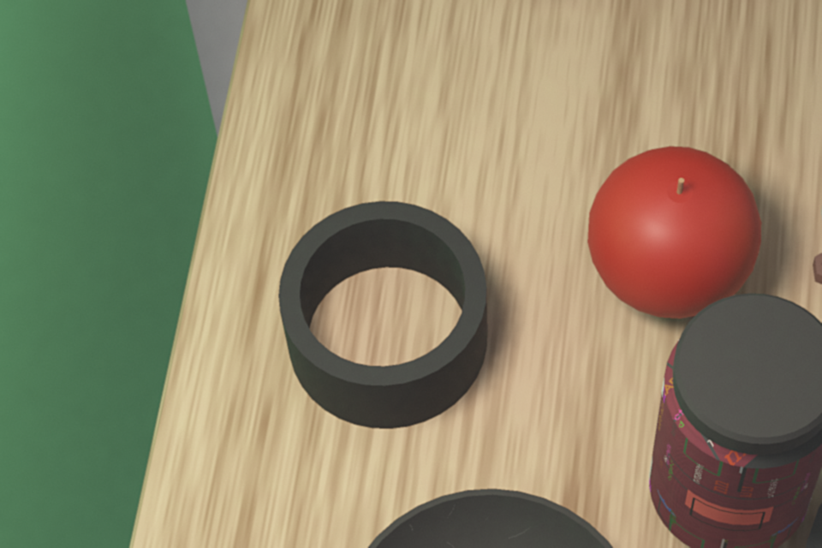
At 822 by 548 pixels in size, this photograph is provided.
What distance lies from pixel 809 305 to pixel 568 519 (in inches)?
6.74

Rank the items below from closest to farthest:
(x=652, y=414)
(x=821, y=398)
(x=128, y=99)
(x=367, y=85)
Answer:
1. (x=821, y=398)
2. (x=652, y=414)
3. (x=367, y=85)
4. (x=128, y=99)

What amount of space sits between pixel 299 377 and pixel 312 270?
51 mm

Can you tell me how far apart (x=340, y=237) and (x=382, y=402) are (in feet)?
0.272

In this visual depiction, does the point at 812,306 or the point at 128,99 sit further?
the point at 128,99

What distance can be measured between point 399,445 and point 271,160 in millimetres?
169

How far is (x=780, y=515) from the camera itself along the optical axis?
0.888 m

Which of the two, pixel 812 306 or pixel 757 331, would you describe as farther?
pixel 812 306

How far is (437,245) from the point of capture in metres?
0.970

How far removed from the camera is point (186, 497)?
0.957m

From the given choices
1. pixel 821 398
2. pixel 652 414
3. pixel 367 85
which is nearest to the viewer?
pixel 821 398

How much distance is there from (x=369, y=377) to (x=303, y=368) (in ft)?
0.127

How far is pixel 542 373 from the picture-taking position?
979 mm

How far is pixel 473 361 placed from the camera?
96.0 cm

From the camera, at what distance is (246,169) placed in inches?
40.92

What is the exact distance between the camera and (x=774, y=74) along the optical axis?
3.455 feet

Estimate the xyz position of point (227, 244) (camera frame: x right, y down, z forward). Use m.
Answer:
(-0.090, -0.015, 1.020)

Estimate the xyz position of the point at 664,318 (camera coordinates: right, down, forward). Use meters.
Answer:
(0.121, 0.021, 0.990)

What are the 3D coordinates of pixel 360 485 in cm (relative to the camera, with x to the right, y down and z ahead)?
(-2.3, 9.8, 95.6)

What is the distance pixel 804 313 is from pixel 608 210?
0.440ft

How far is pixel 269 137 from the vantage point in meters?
1.048

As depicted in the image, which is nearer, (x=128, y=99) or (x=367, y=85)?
(x=367, y=85)

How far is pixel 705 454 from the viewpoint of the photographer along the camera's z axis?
0.839 meters
